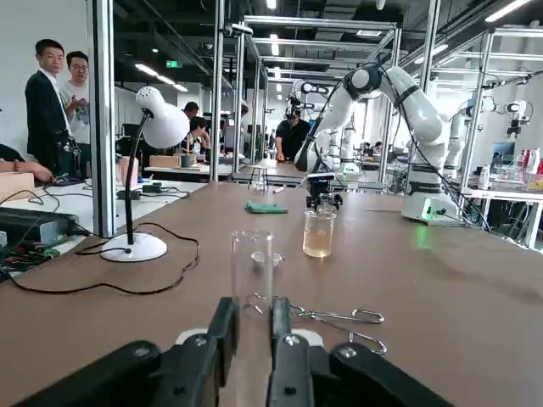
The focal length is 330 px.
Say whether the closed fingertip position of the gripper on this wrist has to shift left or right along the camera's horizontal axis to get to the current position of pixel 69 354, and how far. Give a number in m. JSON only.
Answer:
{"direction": "left", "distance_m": 0.233}

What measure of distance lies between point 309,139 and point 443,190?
1.830 feet

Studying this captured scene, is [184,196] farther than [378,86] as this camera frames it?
Yes

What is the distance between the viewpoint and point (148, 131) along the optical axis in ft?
2.408

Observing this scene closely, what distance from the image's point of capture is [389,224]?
46.27 inches

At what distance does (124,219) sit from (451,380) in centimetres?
93.6

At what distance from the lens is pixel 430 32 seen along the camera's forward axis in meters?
1.801

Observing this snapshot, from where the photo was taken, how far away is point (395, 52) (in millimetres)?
2576

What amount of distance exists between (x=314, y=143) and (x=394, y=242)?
565mm

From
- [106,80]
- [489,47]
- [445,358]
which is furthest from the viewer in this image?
[489,47]

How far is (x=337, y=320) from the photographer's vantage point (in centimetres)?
50.0

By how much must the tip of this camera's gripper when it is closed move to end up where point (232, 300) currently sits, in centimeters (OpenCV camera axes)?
(-0.9, -1.0, -1.1)

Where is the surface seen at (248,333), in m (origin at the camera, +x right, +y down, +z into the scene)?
(-0.011, 0.056, 0.146)

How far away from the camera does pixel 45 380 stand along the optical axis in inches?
13.55

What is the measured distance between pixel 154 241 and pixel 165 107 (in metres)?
0.307

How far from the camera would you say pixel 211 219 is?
1.086 meters

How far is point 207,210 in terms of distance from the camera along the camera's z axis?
1216mm

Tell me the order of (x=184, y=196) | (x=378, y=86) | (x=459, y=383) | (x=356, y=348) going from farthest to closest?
(x=184, y=196) > (x=378, y=86) > (x=459, y=383) > (x=356, y=348)

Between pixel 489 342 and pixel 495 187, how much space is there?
273.8cm

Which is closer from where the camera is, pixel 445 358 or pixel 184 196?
pixel 445 358

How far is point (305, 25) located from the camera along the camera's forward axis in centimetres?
247.0

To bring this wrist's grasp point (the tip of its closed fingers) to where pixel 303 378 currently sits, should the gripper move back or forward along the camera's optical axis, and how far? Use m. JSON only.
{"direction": "back", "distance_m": 0.073}

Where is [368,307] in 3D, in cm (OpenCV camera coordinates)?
(16.0, 16.6, 54.9)

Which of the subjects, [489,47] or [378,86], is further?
[489,47]

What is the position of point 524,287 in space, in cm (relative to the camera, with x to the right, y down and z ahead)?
(51.6, 16.3, 66.8)

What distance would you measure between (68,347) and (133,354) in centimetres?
38.2

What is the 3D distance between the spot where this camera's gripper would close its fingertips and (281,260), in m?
0.592
